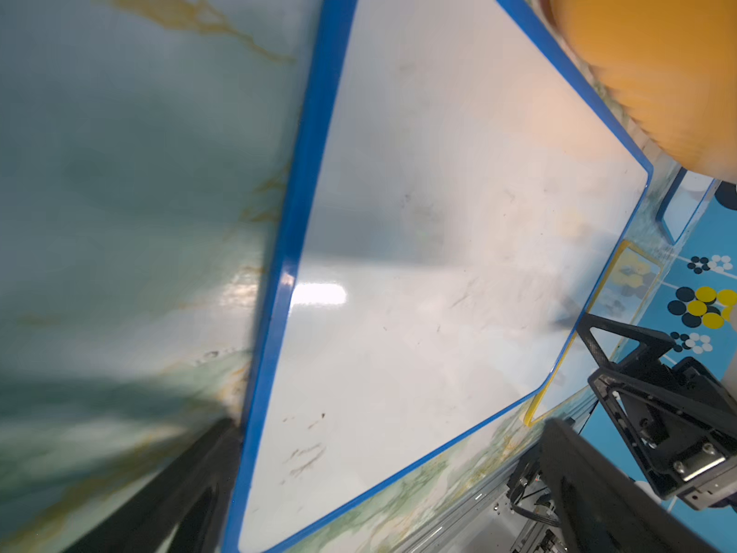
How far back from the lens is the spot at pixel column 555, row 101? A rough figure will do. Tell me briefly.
It's 13 cm away.

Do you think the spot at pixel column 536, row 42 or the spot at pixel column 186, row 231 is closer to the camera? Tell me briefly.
The spot at pixel column 186, row 231 is closer to the camera.

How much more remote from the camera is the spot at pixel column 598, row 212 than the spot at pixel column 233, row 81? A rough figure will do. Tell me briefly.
The spot at pixel column 598, row 212 is farther by 15 cm.

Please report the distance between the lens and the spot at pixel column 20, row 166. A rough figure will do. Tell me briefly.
Approximately 5 cm.

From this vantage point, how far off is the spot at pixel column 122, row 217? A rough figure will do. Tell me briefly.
Maybe 6 cm.

